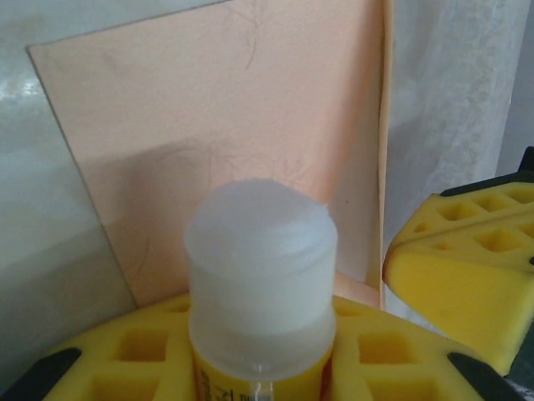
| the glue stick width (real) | 22 mm |
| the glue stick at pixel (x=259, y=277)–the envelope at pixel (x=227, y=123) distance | 47 mm |
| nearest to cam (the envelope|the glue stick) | The glue stick |
